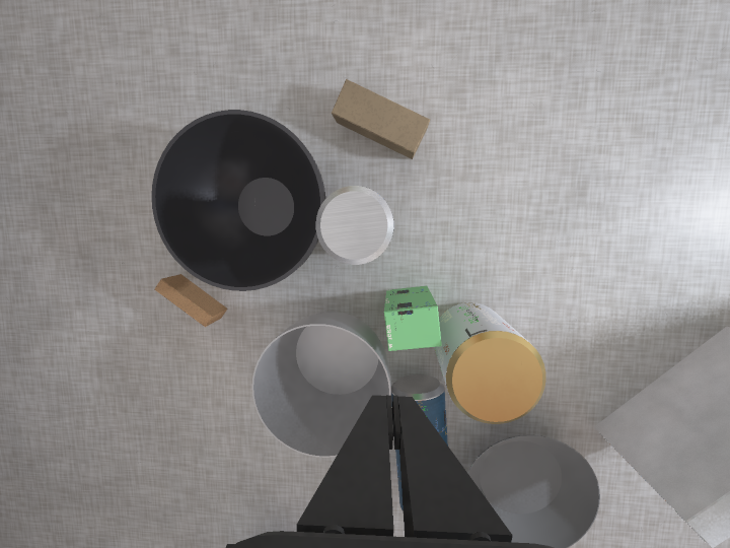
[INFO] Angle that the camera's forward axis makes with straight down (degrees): 9
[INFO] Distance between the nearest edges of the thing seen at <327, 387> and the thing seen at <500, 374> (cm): 4
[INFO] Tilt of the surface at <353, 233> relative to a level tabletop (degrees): 0
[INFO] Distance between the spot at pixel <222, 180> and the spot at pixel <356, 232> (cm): 19
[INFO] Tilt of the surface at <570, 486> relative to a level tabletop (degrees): 47
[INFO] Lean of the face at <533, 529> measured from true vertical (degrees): 42
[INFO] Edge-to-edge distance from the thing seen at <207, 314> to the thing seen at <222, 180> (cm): 5
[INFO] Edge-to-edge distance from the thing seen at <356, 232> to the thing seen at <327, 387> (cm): 6
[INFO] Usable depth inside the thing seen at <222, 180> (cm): 7
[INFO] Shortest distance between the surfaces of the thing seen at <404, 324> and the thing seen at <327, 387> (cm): 1
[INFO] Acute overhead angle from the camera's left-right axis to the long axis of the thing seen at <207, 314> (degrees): 37
